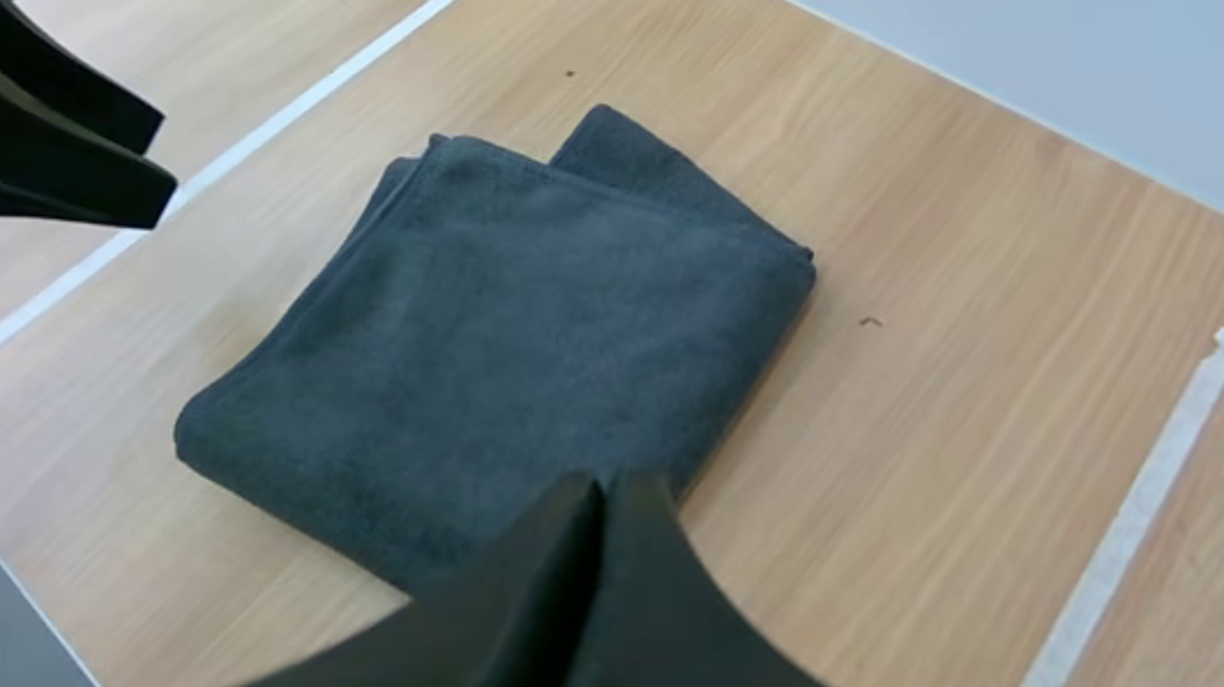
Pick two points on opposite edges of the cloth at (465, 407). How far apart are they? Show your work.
Actual size ≈ 22.4 cm
Edge pixels: (350, 557), (667, 146)
Apparent size = sqrt((667 - 350)^2 + (557 - 146)^2) = 519 px
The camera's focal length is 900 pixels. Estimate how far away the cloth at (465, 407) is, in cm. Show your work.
Depth = focal length * actual size / apparent size = 900 * 22.4 / 519 = 38.8 cm
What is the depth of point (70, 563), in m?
0.350
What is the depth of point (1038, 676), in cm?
31.4
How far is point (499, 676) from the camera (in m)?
0.065
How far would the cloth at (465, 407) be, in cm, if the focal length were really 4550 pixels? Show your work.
Depth = focal length * actual size / apparent size = 4550 * 22.4 / 519 = 196.4 cm
